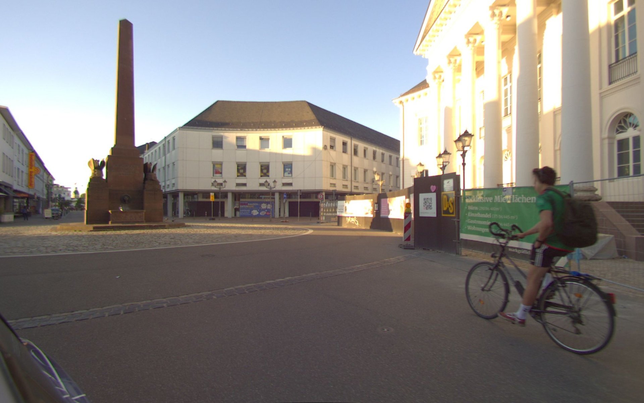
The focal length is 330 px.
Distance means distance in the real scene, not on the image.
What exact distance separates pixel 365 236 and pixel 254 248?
749 cm

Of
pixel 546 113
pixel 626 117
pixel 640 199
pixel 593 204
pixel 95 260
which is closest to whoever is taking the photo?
pixel 593 204

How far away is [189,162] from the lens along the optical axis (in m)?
44.1

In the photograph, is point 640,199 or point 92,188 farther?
point 92,188

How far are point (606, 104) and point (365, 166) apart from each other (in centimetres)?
3840

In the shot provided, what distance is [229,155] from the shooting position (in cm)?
4514

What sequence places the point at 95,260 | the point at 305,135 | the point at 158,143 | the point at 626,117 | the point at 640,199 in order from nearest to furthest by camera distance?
the point at 95,260, the point at 640,199, the point at 626,117, the point at 305,135, the point at 158,143

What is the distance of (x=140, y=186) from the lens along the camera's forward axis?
62.3 ft

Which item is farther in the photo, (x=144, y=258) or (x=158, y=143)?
(x=158, y=143)

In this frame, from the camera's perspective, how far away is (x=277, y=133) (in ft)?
148

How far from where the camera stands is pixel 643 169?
523 inches

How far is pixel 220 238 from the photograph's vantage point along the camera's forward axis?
13.8 meters

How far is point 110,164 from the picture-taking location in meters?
18.1

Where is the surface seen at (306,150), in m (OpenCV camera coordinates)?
(-1.46, -6.35, 44.23)

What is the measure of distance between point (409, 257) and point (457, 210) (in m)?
2.14

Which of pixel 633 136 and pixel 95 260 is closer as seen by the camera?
pixel 95 260

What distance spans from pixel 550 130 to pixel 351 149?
32538 mm

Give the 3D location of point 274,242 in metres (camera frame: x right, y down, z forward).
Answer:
(-1.64, 1.57, 12.80)

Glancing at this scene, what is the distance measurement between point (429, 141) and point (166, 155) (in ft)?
124

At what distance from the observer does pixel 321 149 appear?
43677 millimetres

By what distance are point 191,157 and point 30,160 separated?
32.5 meters

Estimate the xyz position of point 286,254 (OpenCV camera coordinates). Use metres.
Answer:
(-0.88, 1.52, 9.74)

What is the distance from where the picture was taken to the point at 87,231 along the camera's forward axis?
1574cm
